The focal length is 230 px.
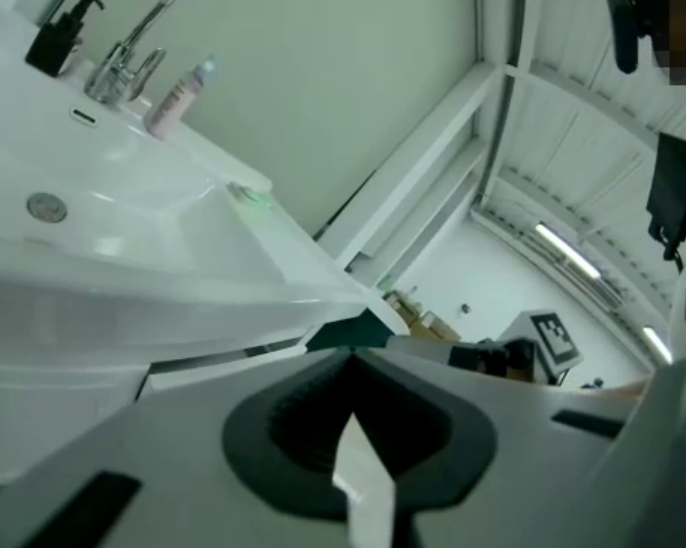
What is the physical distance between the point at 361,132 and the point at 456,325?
144.50 inches

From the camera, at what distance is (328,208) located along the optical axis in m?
1.33

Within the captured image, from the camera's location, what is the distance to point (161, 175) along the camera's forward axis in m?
0.35

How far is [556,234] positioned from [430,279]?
6.921 feet

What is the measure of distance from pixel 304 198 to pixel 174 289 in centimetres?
108.6

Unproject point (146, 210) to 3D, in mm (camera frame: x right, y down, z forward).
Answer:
(-378, -108, 345)

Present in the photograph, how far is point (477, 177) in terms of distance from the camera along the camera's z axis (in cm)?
264.6

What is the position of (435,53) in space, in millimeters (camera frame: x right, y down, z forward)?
(518, -1230, 850)

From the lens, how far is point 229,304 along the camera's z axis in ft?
0.53

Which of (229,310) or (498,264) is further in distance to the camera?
(498,264)

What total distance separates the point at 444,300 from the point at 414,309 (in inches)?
51.91

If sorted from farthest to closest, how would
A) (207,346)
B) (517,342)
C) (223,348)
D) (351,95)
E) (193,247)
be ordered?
(351,95) → (193,247) → (223,348) → (207,346) → (517,342)

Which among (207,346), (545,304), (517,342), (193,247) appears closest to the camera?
(517,342)

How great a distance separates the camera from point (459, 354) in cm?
16.8

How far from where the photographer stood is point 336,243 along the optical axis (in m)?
1.42

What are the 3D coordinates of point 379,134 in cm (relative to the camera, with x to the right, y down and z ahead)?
(20.5, -78.8, 111.2)

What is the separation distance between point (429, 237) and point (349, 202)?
1803 millimetres

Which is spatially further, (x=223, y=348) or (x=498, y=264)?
(x=498, y=264)

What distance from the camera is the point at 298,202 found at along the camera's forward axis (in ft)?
3.68

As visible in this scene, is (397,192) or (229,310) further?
(397,192)

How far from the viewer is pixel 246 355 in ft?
1.11

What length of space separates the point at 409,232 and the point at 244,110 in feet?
6.16

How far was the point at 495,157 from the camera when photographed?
218.7 cm
